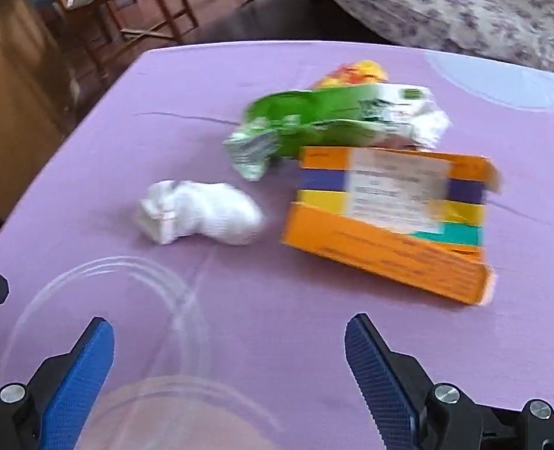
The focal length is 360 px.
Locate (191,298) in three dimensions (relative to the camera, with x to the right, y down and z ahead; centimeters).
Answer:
(-4.6, 4.1, 19.1)

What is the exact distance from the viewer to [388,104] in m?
0.202

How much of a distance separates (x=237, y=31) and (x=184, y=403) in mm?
1617

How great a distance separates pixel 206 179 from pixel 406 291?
148mm

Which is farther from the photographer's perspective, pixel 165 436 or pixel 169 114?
pixel 169 114

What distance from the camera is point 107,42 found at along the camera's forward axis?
5.696 ft

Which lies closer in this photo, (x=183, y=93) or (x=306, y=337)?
(x=306, y=337)

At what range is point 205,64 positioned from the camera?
33.9cm

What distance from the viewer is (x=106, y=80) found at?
139.2 cm

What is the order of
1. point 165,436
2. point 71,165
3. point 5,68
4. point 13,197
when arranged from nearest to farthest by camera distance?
1. point 165,436
2. point 71,165
3. point 13,197
4. point 5,68

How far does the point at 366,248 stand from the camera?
0.530 ft

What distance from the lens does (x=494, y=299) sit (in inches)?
6.21

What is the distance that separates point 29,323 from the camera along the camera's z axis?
0.199 meters

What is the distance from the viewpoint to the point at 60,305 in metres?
0.203

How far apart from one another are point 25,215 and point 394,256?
300mm

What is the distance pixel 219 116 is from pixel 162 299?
0.159 m

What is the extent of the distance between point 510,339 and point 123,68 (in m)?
1.766

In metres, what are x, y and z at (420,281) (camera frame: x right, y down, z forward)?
(0.068, 0.026, 0.157)

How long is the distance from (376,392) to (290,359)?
0.078m

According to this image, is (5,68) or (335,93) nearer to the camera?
(335,93)

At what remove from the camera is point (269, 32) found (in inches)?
54.36

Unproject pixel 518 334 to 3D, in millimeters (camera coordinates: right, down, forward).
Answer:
(123, 53, 144)

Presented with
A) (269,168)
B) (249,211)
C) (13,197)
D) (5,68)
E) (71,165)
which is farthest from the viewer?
(5,68)
